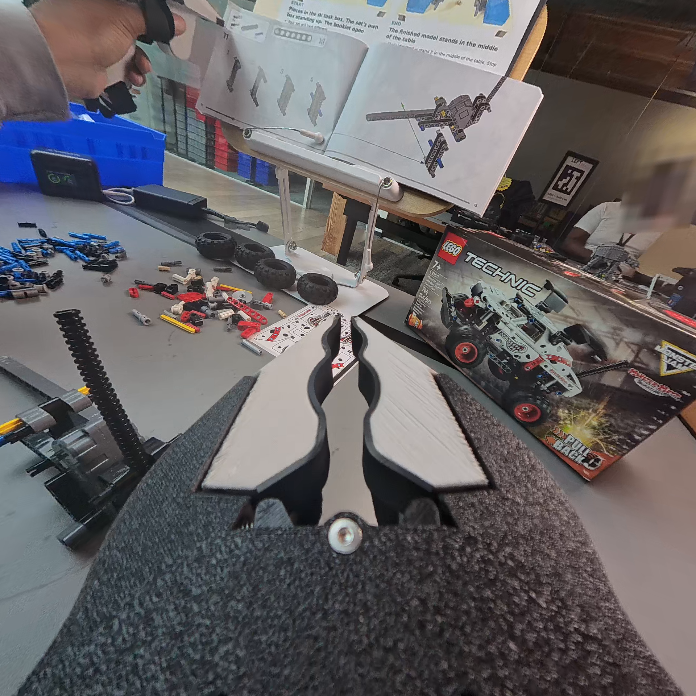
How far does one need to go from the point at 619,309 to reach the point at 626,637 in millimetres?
263

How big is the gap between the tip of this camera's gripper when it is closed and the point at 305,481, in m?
0.095

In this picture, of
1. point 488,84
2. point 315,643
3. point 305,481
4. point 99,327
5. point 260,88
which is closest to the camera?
point 315,643

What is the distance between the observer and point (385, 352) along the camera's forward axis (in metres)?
0.107

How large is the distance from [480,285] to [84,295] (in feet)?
1.336

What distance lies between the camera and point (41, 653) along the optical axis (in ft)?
0.371

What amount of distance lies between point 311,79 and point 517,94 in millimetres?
226

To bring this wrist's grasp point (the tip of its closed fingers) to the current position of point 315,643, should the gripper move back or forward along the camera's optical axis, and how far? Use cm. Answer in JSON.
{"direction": "back", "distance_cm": 11.2}

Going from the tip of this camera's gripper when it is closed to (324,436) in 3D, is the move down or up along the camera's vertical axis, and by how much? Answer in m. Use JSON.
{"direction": "down", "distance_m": 0.038}

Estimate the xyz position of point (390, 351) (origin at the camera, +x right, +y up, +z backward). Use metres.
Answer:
(0.016, -0.001, -0.108)

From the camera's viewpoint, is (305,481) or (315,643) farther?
(305,481)

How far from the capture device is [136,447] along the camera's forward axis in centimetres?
12.5

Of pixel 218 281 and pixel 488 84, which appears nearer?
pixel 488 84

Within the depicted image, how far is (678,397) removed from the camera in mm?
208

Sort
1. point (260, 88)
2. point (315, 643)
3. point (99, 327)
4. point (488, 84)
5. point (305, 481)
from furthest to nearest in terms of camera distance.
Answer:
1. point (260, 88)
2. point (488, 84)
3. point (99, 327)
4. point (305, 481)
5. point (315, 643)

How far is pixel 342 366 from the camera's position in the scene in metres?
0.306

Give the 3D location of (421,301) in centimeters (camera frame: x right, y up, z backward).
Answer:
(9.8, 6.2, -38.6)

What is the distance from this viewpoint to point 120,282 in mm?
323

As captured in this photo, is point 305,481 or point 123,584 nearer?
point 123,584

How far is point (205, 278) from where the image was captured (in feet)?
1.243

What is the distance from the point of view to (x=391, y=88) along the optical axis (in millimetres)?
311

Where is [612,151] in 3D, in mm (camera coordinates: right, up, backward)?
(2399, 1778, -2645)

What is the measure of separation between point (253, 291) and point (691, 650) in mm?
466

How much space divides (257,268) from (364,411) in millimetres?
244

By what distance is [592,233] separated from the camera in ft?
6.337

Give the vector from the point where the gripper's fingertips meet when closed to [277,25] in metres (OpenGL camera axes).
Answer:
(-0.084, 0.372, -0.197)

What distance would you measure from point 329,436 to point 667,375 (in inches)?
9.89
